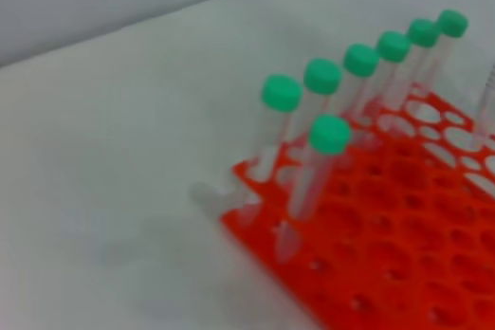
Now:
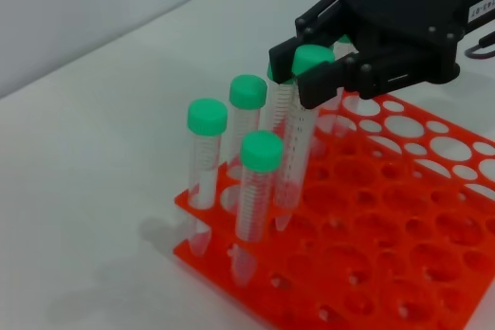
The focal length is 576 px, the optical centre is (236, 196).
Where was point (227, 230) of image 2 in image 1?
[278, 206]
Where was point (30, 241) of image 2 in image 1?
[87, 184]
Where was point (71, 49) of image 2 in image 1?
[147, 11]
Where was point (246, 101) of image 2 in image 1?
[319, 85]
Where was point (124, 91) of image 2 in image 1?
[192, 59]
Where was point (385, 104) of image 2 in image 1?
[446, 114]
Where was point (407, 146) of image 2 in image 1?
[462, 158]
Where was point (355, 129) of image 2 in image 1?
[413, 133]
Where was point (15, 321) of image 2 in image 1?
[65, 255]
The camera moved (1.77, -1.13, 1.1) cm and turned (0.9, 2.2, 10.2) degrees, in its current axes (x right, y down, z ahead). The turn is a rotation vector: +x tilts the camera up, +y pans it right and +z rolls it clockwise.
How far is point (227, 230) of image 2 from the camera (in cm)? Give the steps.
In image 1: (278, 206)
Lens distortion: small
Corrected for the turn = (278, 206) rotated by (-0.9, -2.2, -10.2) degrees = (258, 209)
Disparity in x = 258 - 227 = 31 px
Pixels from centre = 258 - 236 = 22 px
Depth = (focal length * move right - pixels from centre * move ahead) / disparity = (576 * 1.77 - 22 * 1.1) / 31 = (1019.52 - 24.2) / 31 = 995.32 / 31 = 32.1 cm
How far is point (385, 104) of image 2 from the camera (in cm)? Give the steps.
In image 1: (446, 114)
Lens distortion: small
Corrected for the turn = (446, 114) rotated by (-0.9, -2.2, -10.2) degrees = (404, 91)
Disparity in x = 404 - 385 = 19 px
Pixels from centre = 404 - 236 = 168 px
Depth = (focal length * move right - pixels from centre * move ahead) / disparity = (576 * 1.77 - 168 * 1.1) / 19 = (1019.52 - 184.8) / 19 = 834.72 / 19 = 43.9 cm
